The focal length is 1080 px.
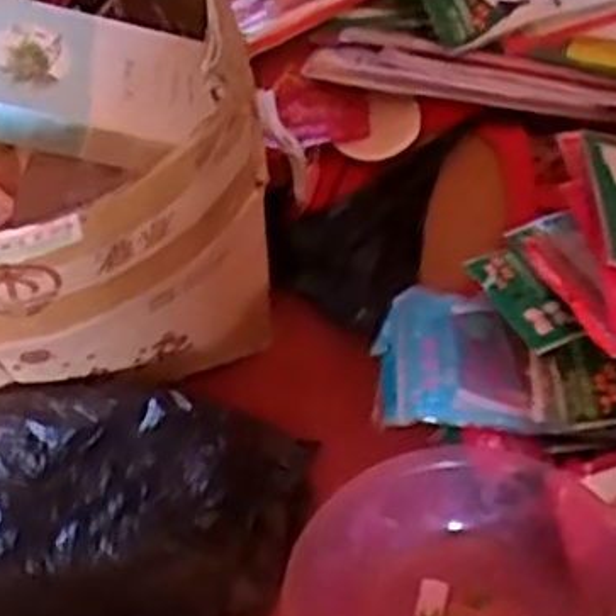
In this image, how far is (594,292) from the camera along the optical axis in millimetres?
759

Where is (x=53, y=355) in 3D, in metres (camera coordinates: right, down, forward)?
(-0.175, 0.033, 0.726)

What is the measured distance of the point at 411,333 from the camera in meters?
0.805

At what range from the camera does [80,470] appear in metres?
0.788

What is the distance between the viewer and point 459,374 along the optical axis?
0.794 meters

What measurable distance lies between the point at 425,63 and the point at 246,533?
16.75 inches

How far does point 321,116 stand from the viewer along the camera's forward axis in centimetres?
95.3

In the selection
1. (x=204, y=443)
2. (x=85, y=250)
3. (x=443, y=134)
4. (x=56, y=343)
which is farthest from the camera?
(x=443, y=134)

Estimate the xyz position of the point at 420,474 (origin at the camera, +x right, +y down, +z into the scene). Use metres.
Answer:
(0.082, 0.123, 0.815)

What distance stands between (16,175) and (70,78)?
0.261 ft

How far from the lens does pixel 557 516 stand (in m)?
0.794

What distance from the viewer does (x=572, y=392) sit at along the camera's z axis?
2.660 feet

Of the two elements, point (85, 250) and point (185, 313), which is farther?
point (185, 313)

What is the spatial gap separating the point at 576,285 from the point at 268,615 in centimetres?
31.7

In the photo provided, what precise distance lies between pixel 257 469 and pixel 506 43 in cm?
42.2

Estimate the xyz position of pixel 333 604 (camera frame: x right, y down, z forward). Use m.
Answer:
(0.017, 0.211, 0.774)

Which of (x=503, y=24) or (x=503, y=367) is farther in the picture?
(x=503, y=24)

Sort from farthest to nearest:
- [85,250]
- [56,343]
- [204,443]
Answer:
[204,443] → [56,343] → [85,250]

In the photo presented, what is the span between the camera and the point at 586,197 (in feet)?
2.518

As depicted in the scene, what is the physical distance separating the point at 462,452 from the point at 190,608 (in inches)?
9.15

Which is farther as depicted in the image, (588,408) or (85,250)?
(588,408)

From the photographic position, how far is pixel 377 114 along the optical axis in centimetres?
91.7

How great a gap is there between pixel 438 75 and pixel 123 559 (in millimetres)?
478
